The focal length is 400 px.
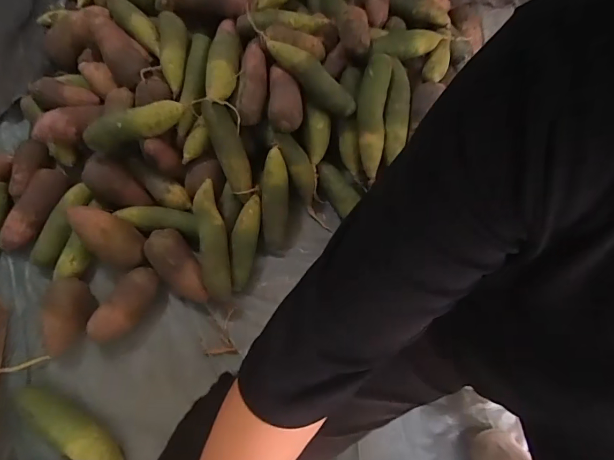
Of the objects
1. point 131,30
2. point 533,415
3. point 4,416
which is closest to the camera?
point 533,415

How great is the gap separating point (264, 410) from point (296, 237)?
0.60 meters

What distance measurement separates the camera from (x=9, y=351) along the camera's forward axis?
750mm

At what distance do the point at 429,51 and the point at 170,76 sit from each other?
558 mm

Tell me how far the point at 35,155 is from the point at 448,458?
986 mm

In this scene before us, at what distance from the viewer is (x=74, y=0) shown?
103.6 centimetres

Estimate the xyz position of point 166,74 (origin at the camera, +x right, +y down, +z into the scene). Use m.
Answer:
(-0.290, -0.320, 0.819)

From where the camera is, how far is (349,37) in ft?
2.71

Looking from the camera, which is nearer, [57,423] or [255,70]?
[57,423]

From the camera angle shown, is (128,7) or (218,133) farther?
(128,7)

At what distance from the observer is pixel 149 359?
2.373 ft

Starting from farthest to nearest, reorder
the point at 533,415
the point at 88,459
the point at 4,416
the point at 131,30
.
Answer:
the point at 131,30 > the point at 4,416 > the point at 88,459 > the point at 533,415

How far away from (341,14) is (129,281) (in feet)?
2.26

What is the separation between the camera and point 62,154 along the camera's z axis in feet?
2.70

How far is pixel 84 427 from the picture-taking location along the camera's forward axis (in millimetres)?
668

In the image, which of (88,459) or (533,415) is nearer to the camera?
(533,415)

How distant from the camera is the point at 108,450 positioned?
0.66m

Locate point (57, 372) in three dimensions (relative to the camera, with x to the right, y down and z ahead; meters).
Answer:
(-0.453, 0.258, 0.716)

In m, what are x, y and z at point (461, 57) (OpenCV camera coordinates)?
(0.383, -0.431, 1.016)

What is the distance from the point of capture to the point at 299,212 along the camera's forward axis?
0.85 metres

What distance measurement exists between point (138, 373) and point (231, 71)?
1.905 feet

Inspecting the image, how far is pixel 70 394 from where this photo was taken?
2.330ft

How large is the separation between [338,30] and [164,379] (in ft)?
2.57
